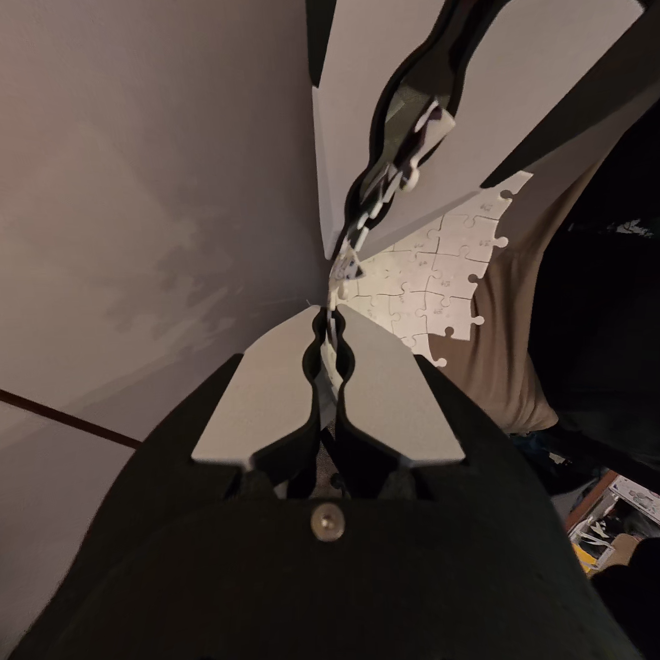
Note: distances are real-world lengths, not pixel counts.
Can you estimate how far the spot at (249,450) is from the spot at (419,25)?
The vector from the spot at (419,25) to the spot at (249,450) has a length of 0.11 m.

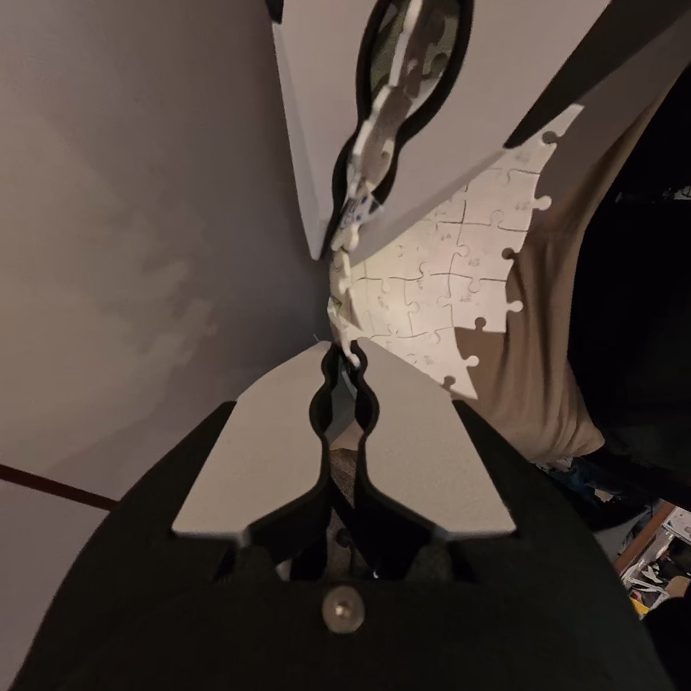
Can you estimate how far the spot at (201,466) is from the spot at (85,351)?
The vector from the spot at (85,351) to the spot at (201,466) has a length of 0.09 m.

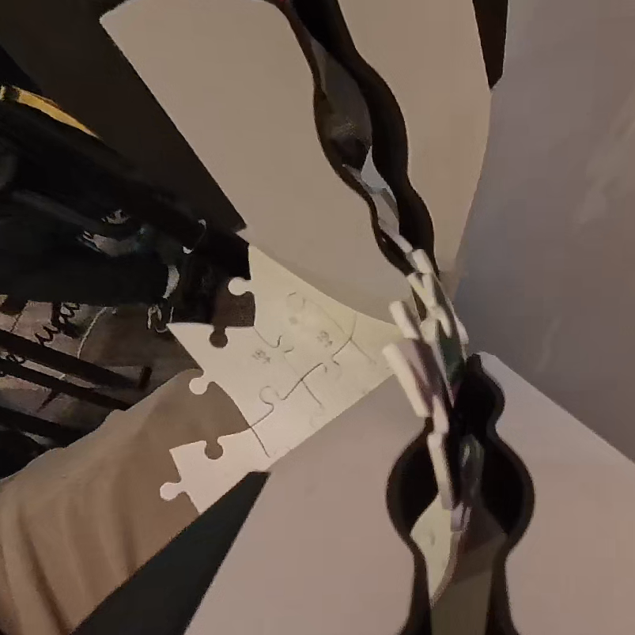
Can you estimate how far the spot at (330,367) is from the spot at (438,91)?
The vector from the spot at (438,91) to the spot at (330,367) has a length of 0.09 m.

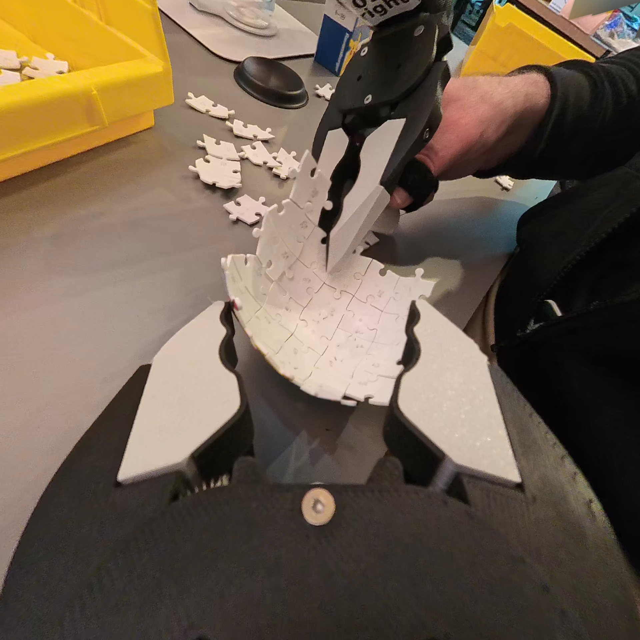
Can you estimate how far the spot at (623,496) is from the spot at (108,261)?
The vector from the spot at (108,261) to the spot at (623,496) has a length of 0.36 m.

